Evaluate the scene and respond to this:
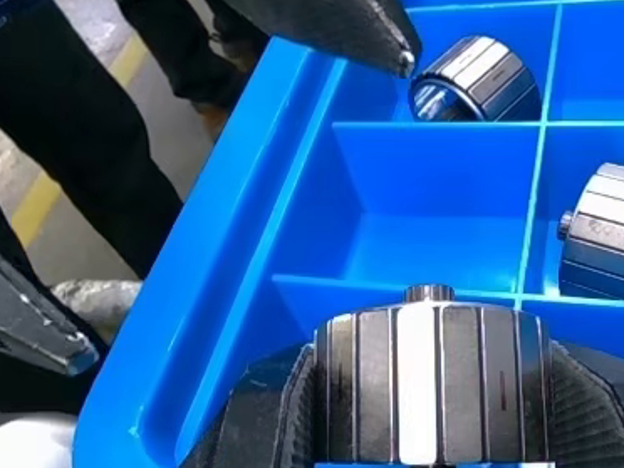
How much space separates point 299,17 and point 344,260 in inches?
3.30

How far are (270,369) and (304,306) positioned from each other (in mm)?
56

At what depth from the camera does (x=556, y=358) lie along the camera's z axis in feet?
0.301

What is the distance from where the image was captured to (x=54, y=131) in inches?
33.57

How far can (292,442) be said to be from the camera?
0.074 m

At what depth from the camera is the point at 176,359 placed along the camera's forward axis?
0.120 meters

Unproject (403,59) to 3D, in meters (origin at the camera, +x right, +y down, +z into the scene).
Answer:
(0.013, -0.025, 0.099)

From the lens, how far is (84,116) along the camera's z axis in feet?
2.836

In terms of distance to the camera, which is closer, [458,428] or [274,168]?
[458,428]

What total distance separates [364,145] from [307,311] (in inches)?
2.01

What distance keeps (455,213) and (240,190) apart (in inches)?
2.73

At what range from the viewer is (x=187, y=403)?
0.122 m

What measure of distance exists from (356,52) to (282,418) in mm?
57

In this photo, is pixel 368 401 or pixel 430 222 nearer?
pixel 368 401

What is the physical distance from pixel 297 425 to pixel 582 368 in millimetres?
37

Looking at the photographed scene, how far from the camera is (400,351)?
89 mm

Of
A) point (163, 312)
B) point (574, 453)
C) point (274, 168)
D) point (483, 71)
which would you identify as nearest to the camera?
point (574, 453)

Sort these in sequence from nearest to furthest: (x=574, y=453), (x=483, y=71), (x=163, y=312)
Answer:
(x=574, y=453)
(x=163, y=312)
(x=483, y=71)

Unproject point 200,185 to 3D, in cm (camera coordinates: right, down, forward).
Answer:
(-2.4, -1.0, 14.4)

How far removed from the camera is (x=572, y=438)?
8.2 cm

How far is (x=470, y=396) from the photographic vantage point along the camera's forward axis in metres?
0.085

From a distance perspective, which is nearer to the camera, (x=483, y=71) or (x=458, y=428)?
(x=458, y=428)

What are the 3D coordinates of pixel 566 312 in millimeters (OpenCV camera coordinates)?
(52, 16, 133)
